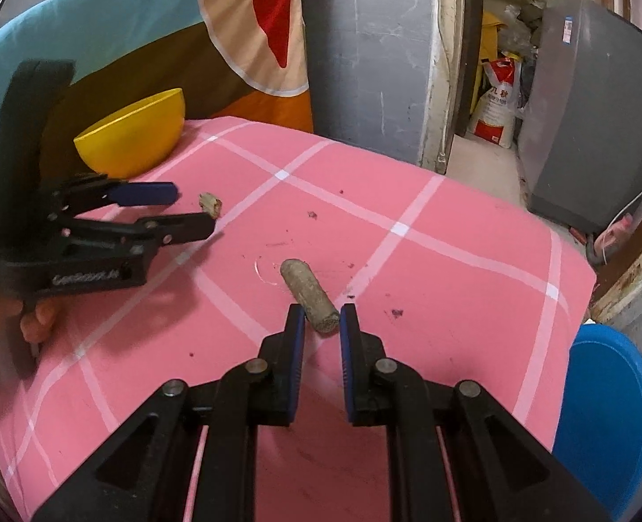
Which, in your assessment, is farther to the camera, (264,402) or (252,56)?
(252,56)

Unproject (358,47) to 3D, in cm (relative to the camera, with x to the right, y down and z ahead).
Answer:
(7.8, -43.9, 43.3)

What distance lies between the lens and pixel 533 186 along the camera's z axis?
2.371 ft

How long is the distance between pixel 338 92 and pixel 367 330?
594 mm

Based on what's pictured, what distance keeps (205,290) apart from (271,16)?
41.3cm

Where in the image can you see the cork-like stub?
(309, 294)

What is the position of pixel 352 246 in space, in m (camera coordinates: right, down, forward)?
(0.019, -0.009, 0.162)

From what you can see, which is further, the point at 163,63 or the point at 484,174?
the point at 484,174

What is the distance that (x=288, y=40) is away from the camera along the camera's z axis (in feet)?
1.106

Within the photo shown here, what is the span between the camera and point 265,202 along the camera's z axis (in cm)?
19.2

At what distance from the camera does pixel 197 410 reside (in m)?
0.063

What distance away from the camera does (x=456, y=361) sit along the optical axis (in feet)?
0.351

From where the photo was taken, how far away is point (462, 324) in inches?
4.65

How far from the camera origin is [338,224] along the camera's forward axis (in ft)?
0.569

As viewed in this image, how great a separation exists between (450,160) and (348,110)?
67.2cm

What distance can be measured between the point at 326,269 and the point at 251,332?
54 mm

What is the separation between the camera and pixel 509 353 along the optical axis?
0.326ft

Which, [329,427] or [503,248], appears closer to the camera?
[329,427]
